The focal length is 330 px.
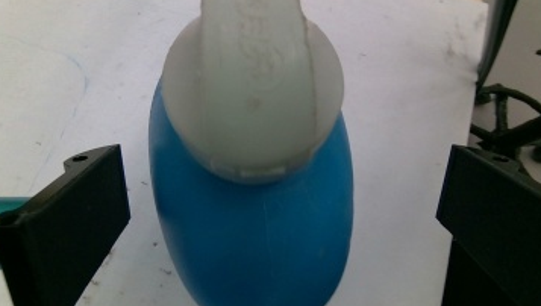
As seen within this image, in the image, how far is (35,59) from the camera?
26.0 centimetres

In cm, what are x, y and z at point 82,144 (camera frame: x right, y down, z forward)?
(-14.2, -0.6, 24.1)

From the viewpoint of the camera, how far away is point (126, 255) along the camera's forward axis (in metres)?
0.219

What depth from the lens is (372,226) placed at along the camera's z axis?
0.789 feet

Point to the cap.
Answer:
(255, 78)

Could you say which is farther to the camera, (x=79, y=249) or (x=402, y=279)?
(x=402, y=279)

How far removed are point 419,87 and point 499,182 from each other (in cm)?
21.9

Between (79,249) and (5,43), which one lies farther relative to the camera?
(5,43)

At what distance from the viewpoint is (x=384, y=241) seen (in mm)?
238

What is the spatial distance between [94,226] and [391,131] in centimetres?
23.5

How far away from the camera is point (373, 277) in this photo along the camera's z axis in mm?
230

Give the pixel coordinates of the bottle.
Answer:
(258, 237)

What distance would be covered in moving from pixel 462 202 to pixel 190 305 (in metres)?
0.183

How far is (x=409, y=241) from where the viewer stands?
0.785 feet

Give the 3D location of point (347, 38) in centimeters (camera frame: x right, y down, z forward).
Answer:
(6.7, -10.0, 29.0)

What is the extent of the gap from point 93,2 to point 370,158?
27.2cm

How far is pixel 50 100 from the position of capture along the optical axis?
0.250 metres

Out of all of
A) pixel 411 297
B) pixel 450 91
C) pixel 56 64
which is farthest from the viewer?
pixel 450 91

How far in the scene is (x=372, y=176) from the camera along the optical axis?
0.252 metres
